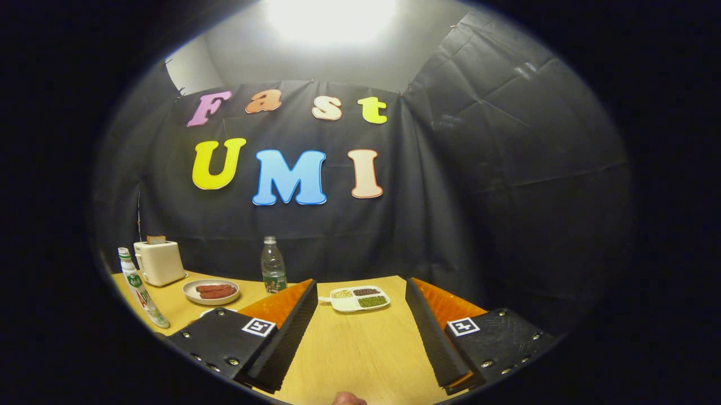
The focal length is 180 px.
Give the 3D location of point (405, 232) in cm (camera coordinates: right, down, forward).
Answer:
(19.3, 13.0, 88.8)

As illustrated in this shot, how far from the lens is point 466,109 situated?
0.626 meters

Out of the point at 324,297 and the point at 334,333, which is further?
the point at 324,297

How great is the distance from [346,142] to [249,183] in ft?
1.712

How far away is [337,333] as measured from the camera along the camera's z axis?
0.272 metres

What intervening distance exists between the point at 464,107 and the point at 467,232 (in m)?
0.661

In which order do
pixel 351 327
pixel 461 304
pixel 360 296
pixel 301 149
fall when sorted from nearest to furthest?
pixel 461 304 → pixel 351 327 → pixel 360 296 → pixel 301 149

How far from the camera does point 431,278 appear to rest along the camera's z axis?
0.809 metres

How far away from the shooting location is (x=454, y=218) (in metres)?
0.774

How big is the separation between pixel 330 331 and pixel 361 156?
2.730ft

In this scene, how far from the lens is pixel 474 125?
0.617m

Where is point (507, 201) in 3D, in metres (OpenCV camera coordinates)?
(0.516, -0.033, 0.532)

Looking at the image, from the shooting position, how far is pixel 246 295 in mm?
392

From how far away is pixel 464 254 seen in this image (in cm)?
72.6

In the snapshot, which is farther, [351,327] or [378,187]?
[378,187]

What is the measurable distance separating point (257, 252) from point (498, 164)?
1.069m

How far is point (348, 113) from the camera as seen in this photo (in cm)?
90.0

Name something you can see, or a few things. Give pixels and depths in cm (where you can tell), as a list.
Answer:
- black cloth wall [507, 168]: 51.9 cm
- round plate [210, 292]
- clear bottle [273, 266]
- cream toaster [159, 262]
- table [360, 354]
- white divided tray [355, 299]: 41.3 cm
